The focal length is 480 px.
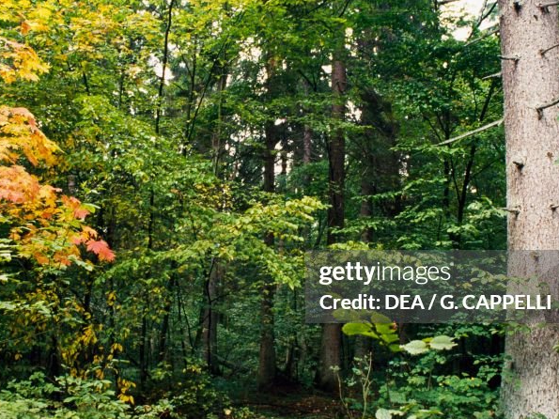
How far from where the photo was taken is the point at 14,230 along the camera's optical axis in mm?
3766

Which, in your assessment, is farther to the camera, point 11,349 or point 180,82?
point 180,82

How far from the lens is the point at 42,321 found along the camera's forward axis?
16.3 feet

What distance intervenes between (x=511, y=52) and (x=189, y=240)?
14.4ft

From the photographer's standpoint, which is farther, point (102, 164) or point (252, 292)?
point (252, 292)

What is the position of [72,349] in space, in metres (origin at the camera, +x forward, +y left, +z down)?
(5.01, 2.23, 1.50)

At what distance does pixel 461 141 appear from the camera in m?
9.04

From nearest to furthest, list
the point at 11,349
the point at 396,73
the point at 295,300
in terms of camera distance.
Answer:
the point at 11,349, the point at 396,73, the point at 295,300

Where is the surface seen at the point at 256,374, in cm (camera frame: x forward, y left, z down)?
(1383, 70, 460)

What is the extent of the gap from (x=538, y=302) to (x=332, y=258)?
276cm

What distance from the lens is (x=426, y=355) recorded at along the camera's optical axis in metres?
6.84

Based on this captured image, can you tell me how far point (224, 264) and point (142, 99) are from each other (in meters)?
2.95

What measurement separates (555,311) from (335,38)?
561 centimetres

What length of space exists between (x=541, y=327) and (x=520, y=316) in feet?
1.04

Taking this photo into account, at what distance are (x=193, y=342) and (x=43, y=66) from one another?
532 centimetres

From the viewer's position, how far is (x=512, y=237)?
5662mm

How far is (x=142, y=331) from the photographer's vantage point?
644 centimetres

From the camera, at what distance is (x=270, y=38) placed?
751cm

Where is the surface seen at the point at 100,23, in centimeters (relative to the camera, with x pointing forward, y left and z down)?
(532, 211, -219)

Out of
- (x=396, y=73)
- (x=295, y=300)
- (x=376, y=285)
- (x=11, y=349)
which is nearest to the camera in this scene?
(x=11, y=349)

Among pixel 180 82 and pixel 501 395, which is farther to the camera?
pixel 180 82

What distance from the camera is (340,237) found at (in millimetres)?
11578

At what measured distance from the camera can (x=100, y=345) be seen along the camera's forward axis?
5.79 metres
